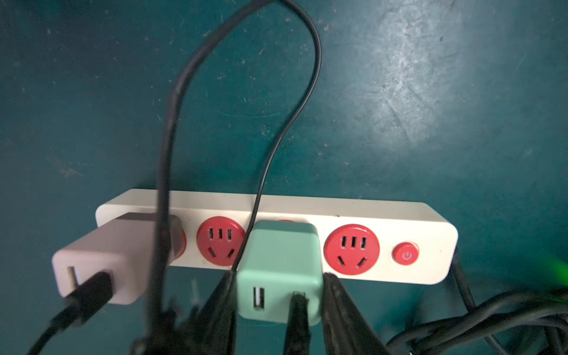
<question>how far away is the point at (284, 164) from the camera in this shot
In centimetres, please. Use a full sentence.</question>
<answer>Measured from the camera, the point at (284, 164) is 14.2 centimetres away.</answer>
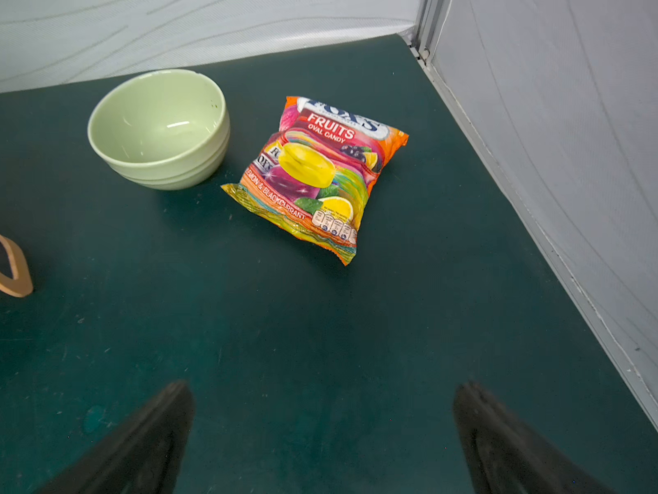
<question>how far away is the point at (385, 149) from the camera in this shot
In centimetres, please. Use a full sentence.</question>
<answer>Measured from the camera, the point at (385, 149) is 27.2 centimetres away.</answer>
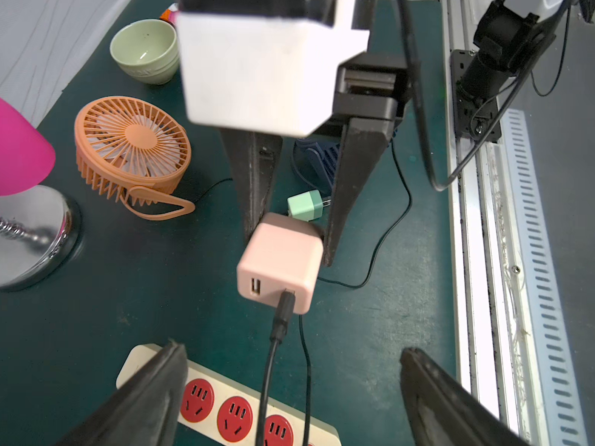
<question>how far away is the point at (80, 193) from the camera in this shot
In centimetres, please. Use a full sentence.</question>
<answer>Measured from the camera, the point at (80, 193) is 39.4 centimetres away.</answer>
